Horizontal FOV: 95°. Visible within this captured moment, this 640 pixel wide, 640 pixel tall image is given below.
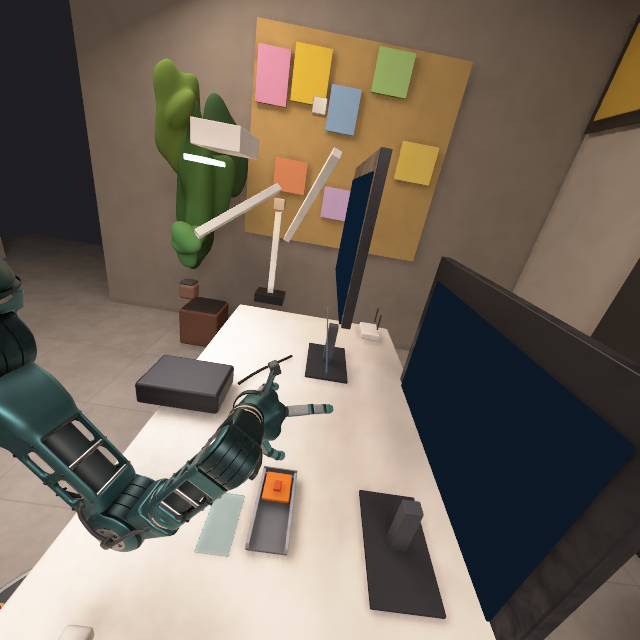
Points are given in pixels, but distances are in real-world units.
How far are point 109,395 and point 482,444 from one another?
2.19 m

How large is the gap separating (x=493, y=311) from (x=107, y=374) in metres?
2.42

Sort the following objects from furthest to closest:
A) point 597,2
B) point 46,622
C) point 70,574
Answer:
point 597,2
point 70,574
point 46,622

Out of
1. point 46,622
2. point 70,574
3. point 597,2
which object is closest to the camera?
point 46,622

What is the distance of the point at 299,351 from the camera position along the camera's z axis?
1.38 metres

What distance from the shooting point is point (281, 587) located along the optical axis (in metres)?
0.57

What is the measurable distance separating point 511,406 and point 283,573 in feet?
1.83

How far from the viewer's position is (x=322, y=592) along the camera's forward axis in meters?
0.57

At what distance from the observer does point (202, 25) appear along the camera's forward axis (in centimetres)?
212.3

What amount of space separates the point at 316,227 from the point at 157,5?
1.89 m

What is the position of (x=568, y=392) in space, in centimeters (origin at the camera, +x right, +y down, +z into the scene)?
(24.9, 7.3, 29.2)

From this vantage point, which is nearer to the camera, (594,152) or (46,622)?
(46,622)

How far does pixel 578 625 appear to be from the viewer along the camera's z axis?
119.3 cm

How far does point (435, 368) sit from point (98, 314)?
3199 millimetres

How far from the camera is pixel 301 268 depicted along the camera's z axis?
2836 millimetres

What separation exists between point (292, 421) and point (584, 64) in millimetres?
3232

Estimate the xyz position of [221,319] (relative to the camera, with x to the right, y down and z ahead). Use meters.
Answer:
(-0.868, -0.004, 2.570)

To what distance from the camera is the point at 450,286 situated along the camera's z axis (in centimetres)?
58.9

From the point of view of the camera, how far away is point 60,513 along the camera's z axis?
1.24 m

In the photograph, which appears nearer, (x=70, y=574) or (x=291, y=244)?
(x=70, y=574)

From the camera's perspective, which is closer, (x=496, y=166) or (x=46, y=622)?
(x=46, y=622)

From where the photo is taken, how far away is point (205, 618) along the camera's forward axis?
51.2cm

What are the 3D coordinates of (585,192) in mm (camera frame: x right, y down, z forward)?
(2036, -978, 2235)
